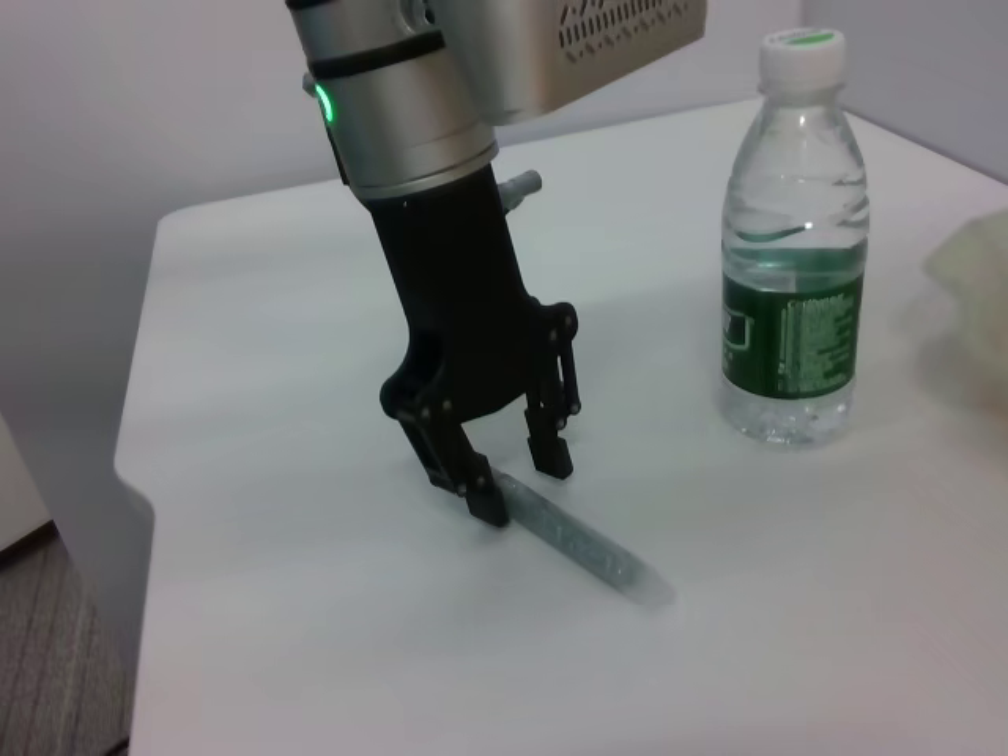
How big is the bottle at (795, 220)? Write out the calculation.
Physical span ≈ 17.8 cm
Edges: (794, 445), (797, 30)
Span in the image = √((797 - 794)² + (445 - 30)²) = 415 px
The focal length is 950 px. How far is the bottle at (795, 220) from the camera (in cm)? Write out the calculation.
Depth = focal length · physical span / span in the image = 950 · 17.8 / 415 = 40.7 cm
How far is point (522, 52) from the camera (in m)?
0.295
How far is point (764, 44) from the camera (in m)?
0.371
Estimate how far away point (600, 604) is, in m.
0.370
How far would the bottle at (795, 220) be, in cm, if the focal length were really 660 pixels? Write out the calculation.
Depth = focal length · physical span / span in the image = 660 · 17.8 / 415 = 28.3 cm
